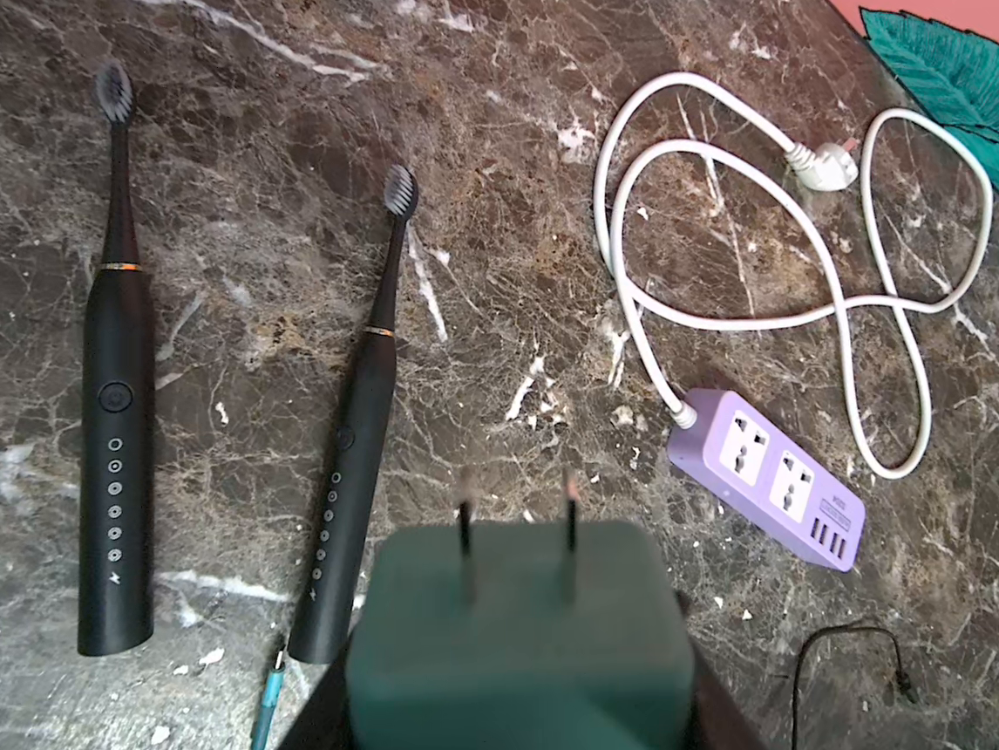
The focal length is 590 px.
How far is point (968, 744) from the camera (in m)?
0.505
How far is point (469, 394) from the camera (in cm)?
31.4
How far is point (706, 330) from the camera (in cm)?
39.8
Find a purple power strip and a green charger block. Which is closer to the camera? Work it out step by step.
Purple power strip: pixel (739, 456), depth: about 36.2 cm
Green charger block: pixel (519, 667), depth: about 6.6 cm
Compare the depths: 6.6 < 36.2
Closer: green charger block
